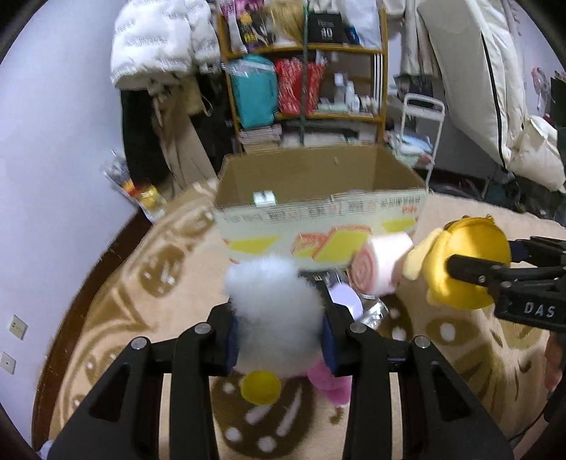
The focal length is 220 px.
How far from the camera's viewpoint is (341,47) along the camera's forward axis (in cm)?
62.6

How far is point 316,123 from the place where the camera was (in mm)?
933

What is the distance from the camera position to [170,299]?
0.877 ft

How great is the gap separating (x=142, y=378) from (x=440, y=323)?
11.59 inches

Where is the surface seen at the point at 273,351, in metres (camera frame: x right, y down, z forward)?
(-0.003, 0.049, 0.079)

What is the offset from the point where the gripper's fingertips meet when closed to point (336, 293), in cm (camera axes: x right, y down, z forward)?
(5.8, 2.9, 8.1)

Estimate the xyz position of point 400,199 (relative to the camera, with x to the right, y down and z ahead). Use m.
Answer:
(0.129, -0.034, 0.208)

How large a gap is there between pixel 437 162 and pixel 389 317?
1395 mm

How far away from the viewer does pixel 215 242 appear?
0.333 metres

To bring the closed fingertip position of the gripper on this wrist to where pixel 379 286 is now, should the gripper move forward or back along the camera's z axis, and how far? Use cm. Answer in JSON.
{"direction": "forward", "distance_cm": 7.2}

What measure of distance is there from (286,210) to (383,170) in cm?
20.6

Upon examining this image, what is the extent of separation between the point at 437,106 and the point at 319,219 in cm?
83.5

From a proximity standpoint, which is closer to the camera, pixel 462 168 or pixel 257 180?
pixel 257 180

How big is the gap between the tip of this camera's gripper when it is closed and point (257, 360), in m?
0.056

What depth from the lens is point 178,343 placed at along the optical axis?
0.211ft

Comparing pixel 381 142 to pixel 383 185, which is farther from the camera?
pixel 381 142

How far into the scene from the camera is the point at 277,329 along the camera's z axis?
81mm

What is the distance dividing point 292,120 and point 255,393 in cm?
103.6

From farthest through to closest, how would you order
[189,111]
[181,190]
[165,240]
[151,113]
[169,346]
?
[181,190] > [189,111] > [151,113] > [165,240] > [169,346]

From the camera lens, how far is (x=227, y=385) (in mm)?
178

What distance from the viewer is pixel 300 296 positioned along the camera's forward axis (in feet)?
0.292

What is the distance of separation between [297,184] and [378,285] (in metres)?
0.206

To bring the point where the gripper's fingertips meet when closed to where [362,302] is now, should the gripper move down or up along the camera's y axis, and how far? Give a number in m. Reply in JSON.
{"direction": "down", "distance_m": 0.039}

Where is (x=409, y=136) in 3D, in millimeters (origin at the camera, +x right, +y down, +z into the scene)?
(579, -424, 784)

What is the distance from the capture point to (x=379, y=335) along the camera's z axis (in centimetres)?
6.9

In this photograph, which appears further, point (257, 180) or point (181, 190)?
point (181, 190)

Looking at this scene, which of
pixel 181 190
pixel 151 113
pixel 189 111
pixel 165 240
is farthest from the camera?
pixel 181 190
